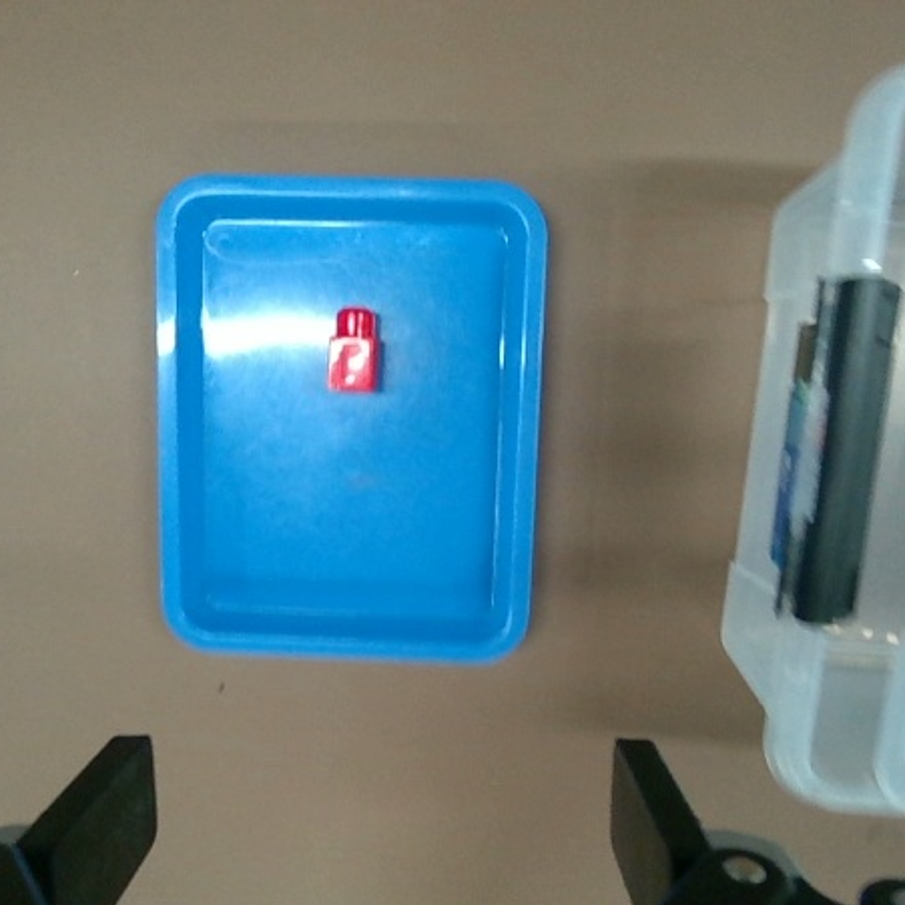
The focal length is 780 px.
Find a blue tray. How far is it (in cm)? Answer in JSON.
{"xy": [342, 522], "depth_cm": 57.8}
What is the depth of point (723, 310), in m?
0.548
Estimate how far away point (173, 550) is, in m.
0.563
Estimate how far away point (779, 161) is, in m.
0.533
